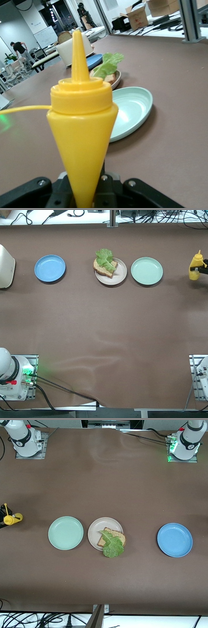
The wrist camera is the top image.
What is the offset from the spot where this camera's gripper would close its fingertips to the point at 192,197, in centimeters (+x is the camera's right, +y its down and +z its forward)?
(11.8, 5.3, 3.8)

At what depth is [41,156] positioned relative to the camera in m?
0.417

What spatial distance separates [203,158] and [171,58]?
411 mm

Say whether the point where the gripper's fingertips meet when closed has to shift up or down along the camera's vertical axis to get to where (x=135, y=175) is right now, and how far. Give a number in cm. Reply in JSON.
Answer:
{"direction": "down", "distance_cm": 5.1}

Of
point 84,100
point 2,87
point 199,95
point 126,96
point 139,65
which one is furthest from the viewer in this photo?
point 2,87

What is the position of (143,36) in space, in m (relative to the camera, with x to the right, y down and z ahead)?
(0.236, -0.404, 0.997)

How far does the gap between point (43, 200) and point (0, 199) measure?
0.080 ft

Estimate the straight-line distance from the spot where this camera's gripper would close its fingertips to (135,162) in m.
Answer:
0.137

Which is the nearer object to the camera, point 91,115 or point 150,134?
point 91,115

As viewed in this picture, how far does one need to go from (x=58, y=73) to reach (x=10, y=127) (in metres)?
0.575

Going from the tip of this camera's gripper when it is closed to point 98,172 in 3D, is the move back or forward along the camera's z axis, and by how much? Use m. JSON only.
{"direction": "back", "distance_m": 0.060}

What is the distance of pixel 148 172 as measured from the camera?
0.253 metres

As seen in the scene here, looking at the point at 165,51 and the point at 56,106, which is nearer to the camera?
the point at 56,106

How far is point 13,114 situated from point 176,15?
1.172 m

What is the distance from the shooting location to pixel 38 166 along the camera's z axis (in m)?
0.389

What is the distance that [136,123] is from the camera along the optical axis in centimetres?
32.0

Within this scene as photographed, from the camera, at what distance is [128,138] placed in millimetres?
335

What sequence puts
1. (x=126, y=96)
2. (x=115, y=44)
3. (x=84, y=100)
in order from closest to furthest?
(x=84, y=100) < (x=126, y=96) < (x=115, y=44)

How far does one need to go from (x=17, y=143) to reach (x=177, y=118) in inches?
19.12

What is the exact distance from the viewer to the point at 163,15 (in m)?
1.323

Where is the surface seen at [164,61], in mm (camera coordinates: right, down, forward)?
(205, -145, 568)

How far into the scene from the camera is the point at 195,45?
1.856 ft

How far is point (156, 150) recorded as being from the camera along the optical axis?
28.1cm

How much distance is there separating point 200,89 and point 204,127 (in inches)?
4.58

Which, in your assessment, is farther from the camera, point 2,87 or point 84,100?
point 2,87

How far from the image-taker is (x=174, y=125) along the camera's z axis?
311 millimetres

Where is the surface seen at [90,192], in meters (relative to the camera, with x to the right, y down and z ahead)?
(-0.009, 0.057, 0.107)
